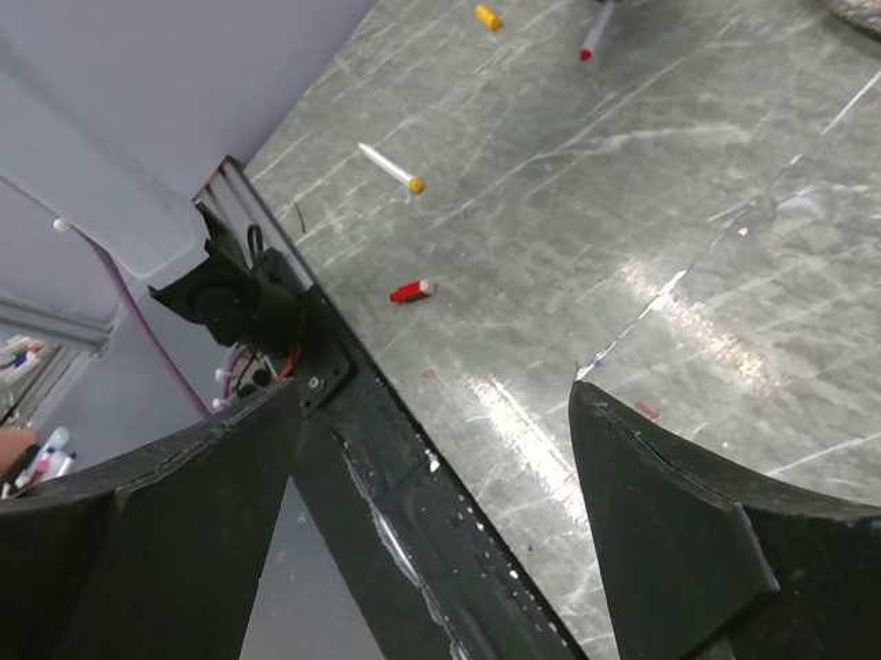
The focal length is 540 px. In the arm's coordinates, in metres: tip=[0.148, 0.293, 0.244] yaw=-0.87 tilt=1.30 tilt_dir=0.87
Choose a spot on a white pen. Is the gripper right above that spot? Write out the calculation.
White pen: pixel (415, 184)
Going straight down, the gripper lands at: (642, 475)
Offset right in the image ≈ -0.170 m
Offset up in the image ≈ 0.269 m
Image right, in the arm's axes = (cos(yaw), sin(yaw)) = (cos(-0.87), sin(-0.87)) = (0.645, -0.764)
Image up, in the arm's axes = (-sin(yaw), cos(yaw)) = (0.764, 0.645)
Move = offset right × image right + offset up × image up = -0.170 × (0.645, -0.764) + 0.269 × (0.764, 0.645) = (0.096, 0.303) m
New position = tip + move = (0.148, 0.293) + (0.096, 0.303) = (0.244, 0.596) m
Length of the move = √(0.096² + 0.303²) = 0.318 m
Lined up (within 0.02 m)? 0.318 ≥ 0.02, so no
